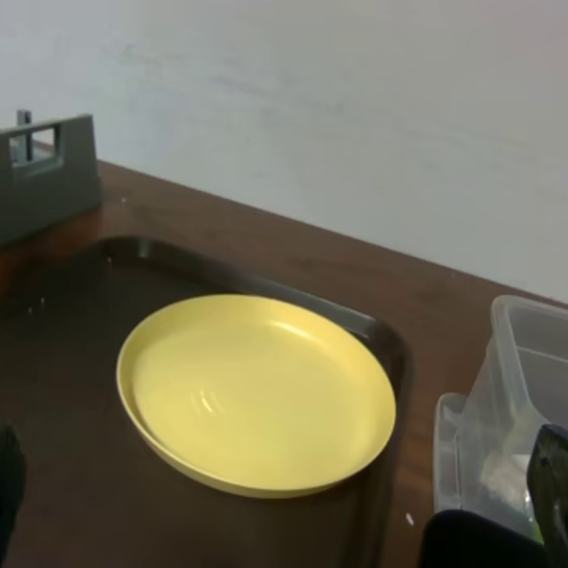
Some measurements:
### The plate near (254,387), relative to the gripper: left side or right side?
Left.

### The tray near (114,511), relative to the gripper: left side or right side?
Left.

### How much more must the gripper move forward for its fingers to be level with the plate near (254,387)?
About 22.2 cm.

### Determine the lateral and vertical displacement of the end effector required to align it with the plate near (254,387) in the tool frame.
Left: 1.2 cm / down: 14.4 cm.

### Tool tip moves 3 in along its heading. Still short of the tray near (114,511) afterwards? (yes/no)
Yes.

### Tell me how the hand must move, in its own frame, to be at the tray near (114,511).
Left: 8.0 cm / down: 14.4 cm / forward: 11.5 cm.

